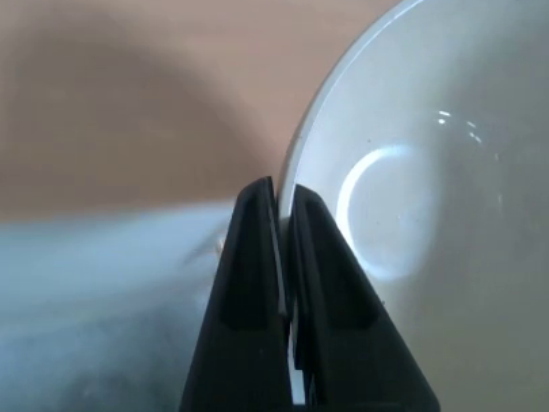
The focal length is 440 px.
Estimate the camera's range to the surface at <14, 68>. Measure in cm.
About 17.9 cm from the camera.
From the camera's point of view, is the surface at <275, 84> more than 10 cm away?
Yes
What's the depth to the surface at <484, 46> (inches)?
I'd estimate 5.7 in.
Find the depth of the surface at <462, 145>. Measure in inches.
That's 6.8 in.
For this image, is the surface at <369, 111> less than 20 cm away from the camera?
Yes
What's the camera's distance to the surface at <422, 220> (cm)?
About 17.6 cm.
